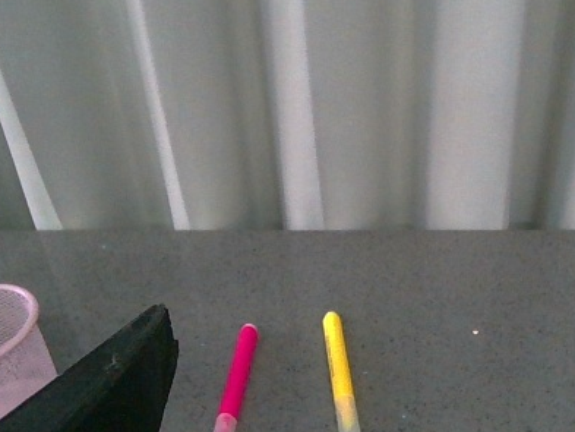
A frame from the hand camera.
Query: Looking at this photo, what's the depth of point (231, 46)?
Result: 60.4 cm or so.
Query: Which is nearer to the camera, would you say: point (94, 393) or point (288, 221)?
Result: Point (94, 393) is the nearer one.
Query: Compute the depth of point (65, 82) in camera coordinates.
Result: Somewhere near 63.8 cm.
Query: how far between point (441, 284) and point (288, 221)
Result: Around 20.0 cm, point to point.
